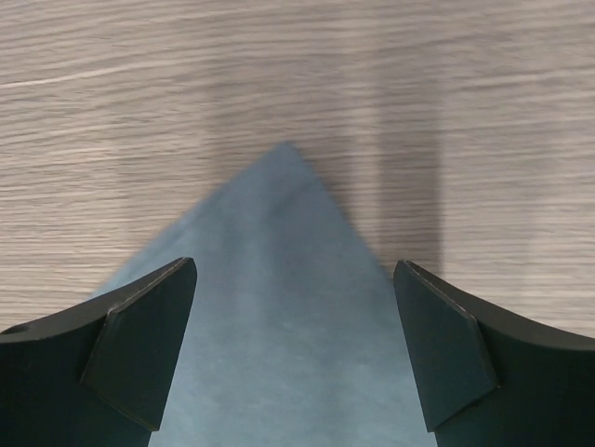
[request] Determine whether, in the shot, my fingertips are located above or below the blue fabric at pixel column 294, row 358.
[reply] Above
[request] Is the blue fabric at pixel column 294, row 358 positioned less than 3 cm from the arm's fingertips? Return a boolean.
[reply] False
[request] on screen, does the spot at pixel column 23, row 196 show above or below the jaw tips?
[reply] Above
